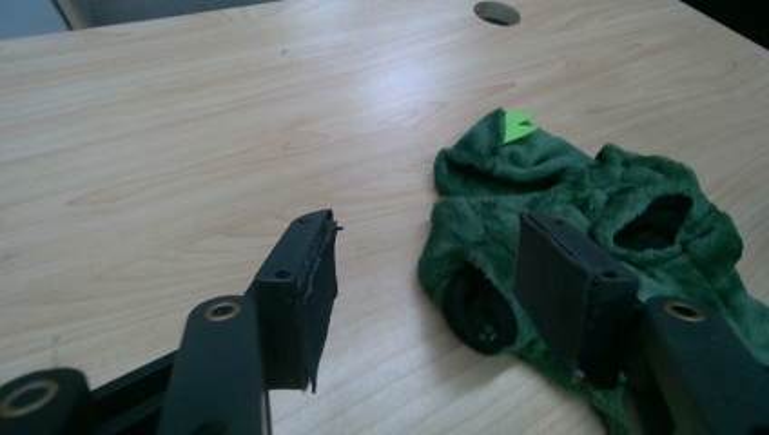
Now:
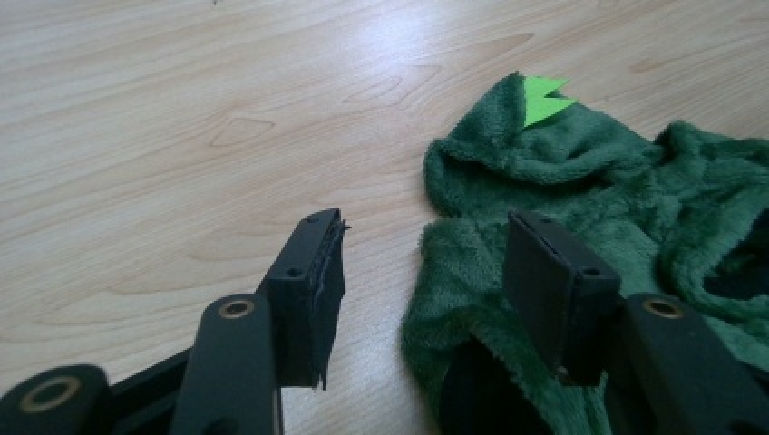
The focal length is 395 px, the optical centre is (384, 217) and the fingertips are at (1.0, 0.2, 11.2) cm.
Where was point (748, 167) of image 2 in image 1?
[649, 173]
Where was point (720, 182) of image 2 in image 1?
[633, 182]
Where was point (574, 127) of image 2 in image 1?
[537, 145]
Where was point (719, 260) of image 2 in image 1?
[623, 225]
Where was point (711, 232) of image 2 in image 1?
[619, 209]
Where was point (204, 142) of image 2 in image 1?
[280, 145]
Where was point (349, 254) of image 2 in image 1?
[379, 223]
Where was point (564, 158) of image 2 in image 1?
[531, 165]
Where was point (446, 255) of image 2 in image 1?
[448, 219]
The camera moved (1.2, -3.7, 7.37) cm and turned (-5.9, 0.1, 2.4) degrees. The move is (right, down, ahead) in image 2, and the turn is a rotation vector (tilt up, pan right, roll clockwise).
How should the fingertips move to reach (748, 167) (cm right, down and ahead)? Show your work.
Same point in image 1: (649, 173)
Lens distortion: small
With the camera's turn undone = (649, 173) rotated by (5.9, -0.1, -2.4) degrees = (650, 120)
Parallax in x = 650 - 748 = -98 px
Pixels from centre = 650 - 384 = 266 px
Depth = (focal length × move right - pixels from centre × move ahead) / parallax = (395 × 1.2 - 266 × 7.37) / (-98) = (474 - 1960.42) / (-98) = -1486.42 / (-98) = 15.2 cm
Right of the camera = (x - centre x) × depth / focal length = (748 - 384) × 15.2 / 395 = 14.0 cm
Down from the camera = (y - centre y) × depth / focal length = (167 - 217) × 15.2 / 395 = -1.9 cm
Offset = (right, down, depth) - fingertips = (14.0, -1.9, 15.2) - (1.0, 0.2, 11.2) = (13.0, -2.1, 4.0) cm
If I closed now, would that point be between the fingertips? no
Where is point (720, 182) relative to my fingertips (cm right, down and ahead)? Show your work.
Same point in image 1: (633, 182)
Lens distortion: small
With the camera's turn undone = (633, 182) rotated by (5.9, -0.1, -2.4) degrees = (633, 130)
Parallax in x = 633 - 720 = -87 px
Pixels from centre = 633 - 384 = 249 px
Depth = (focal length × move right - pixels from centre × move ahead) / parallax = (395 × 1.2 - 249 × 7.37) / (-87) = (474 - 1835.13) / (-87) = -1361.13 / (-87) = 15.6 cm
Right of the camera = (x - centre x) × depth / focal length = (720 - 384) × 15.6 / 395 = 13.3 cm
Down from the camera = (y - centre y) × depth / focal length = (182 - 217) × 15.6 / 395 = -1.4 cm
Offset = (right, down, depth) - fingertips = (13.3, -1.4, 15.6) - (1.0, 0.2, 11.2) = (12.3, -1.6, 4.4) cm
If I closed now, would that point be between the fingertips? no
